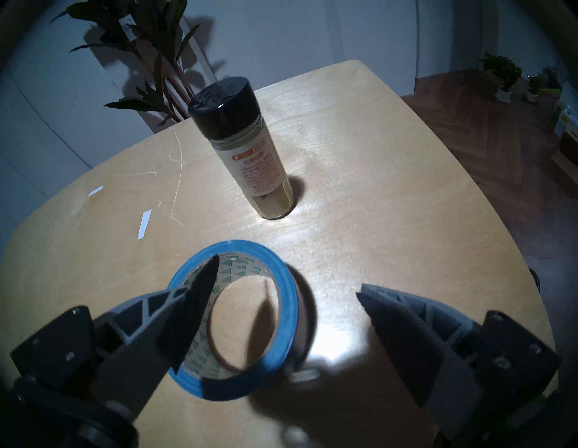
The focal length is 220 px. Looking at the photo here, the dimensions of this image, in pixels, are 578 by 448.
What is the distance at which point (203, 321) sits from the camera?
17.1 cm

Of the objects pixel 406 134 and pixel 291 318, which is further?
pixel 406 134

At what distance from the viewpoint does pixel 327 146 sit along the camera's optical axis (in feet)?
0.809

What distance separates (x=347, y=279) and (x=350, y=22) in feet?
4.856

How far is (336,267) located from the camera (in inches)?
6.78

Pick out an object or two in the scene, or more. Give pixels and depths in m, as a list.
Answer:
- blue tape roll (237, 316): 0.173 m

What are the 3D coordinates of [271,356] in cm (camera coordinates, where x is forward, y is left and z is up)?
(11.1, 0.7, -7.0)

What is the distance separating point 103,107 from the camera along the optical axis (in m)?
1.257

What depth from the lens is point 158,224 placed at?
0.853 ft

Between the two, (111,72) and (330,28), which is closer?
(111,72)

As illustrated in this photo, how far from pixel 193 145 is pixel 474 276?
0.379 m

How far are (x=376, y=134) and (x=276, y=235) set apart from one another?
0.522ft

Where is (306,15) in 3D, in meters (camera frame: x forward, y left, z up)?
(1.112, -0.125, 1.243)

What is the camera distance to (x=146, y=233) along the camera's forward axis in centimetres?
25.9

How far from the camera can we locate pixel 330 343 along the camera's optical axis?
0.145 meters

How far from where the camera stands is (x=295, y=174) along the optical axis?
237 mm

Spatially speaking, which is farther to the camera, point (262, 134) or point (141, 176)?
point (141, 176)

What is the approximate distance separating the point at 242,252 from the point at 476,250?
17.3 cm
